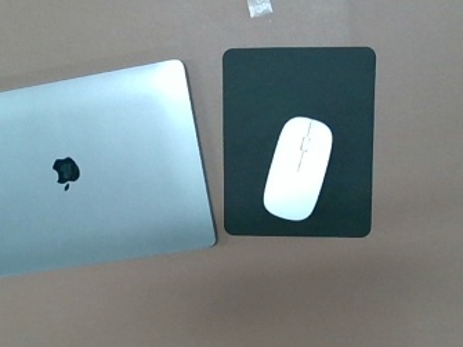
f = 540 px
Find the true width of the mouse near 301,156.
2.2 inches

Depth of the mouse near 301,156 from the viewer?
23.0 inches

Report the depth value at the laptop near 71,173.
23.7 inches

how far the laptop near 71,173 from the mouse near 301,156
10.2 inches

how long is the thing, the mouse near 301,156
4.5 inches

